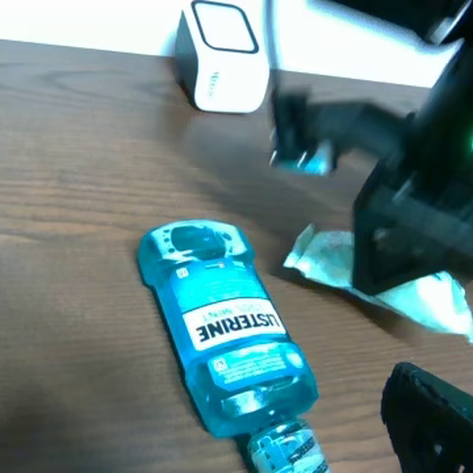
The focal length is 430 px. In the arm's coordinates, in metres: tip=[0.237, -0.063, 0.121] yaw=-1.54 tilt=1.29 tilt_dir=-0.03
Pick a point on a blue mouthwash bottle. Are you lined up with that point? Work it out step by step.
Blue mouthwash bottle: pixel (248, 376)
Spot straight below the gripper: below the picture
Offset right in the picture ≈ 0.058 m
Offset up in the picture ≈ 0.062 m
Picture right, in the arm's axes = (cos(yaw), sin(yaw)) = (cos(-1.54), sin(-1.54)) = (0.031, -1.000)
Picture up, in the arm's axes = (-sin(yaw), cos(yaw)) = (1.000, 0.031)
Move = offset right · picture right + offset up · picture up = 0.058 · (0.031, -1.000) + 0.062 · (1.000, 0.031) = (0.064, -0.056) m
Target = tip + move = (0.237, -0.063) + (0.064, -0.056) = (0.301, -0.119) m
Length of the move = √(0.064² + (-0.056)²) = 0.085 m
Lined up (within 0.02 m)? 0.085 ≥ 0.02, so no
